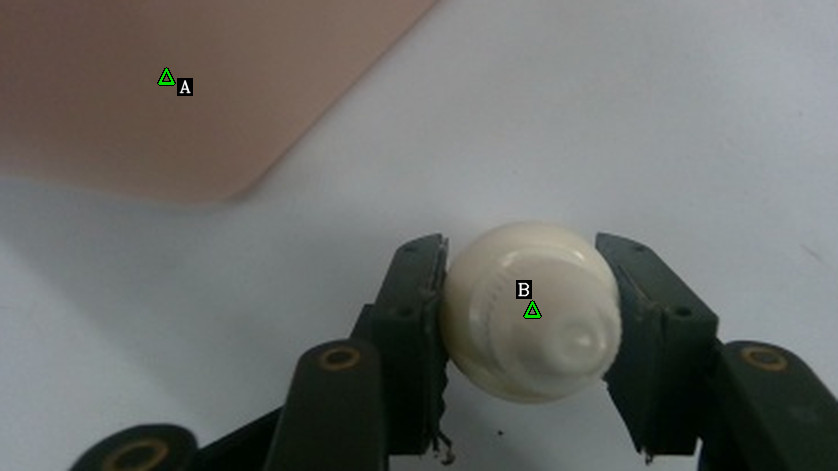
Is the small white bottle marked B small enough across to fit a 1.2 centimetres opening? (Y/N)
N
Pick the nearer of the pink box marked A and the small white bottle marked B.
the small white bottle
